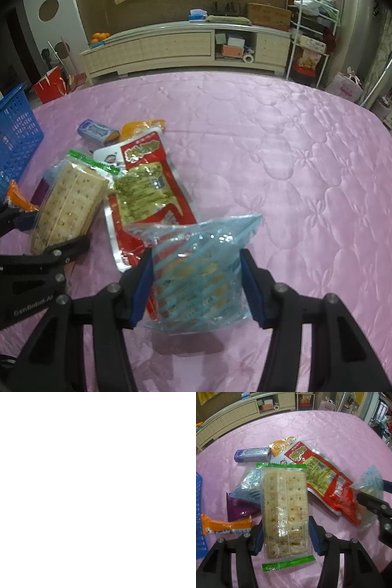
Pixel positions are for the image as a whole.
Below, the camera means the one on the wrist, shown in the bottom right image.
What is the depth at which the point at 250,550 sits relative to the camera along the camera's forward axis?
55mm

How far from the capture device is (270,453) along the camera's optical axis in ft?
0.483

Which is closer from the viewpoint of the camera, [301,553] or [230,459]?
[301,553]

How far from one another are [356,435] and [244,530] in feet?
1.211

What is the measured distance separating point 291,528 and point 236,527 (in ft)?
0.257

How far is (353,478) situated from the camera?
0.482 feet

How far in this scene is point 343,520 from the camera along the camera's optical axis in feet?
0.385

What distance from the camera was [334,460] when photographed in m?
0.159

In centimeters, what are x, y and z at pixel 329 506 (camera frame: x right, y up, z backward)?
(5.0, -2.3, -12.0)

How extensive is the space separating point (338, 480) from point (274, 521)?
11.5cm

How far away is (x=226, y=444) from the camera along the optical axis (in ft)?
0.593

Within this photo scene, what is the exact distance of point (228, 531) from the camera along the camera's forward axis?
0.100 meters

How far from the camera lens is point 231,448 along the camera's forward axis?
17.2cm

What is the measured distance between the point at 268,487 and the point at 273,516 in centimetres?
2.9

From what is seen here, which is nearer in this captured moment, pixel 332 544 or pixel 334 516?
pixel 332 544

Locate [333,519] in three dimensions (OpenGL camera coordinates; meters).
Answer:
(0.057, -0.042, -0.118)

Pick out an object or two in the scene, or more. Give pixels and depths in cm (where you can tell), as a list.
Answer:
- purple gum pack (253,454): 13.6 cm
- orange pouch (281,444): 16.1 cm
- orange bar (225,526): 10.1 cm
- blue-silver pack (249,488)

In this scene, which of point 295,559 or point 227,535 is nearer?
point 295,559
